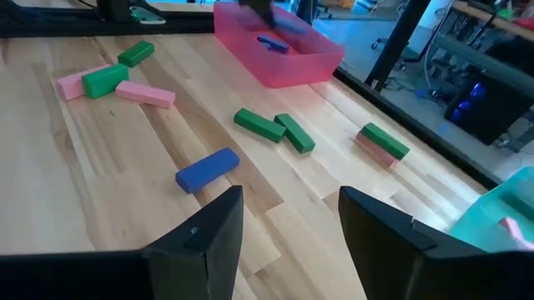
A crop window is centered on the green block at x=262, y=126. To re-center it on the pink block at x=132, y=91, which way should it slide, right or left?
left

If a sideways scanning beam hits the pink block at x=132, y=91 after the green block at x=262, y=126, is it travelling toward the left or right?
left

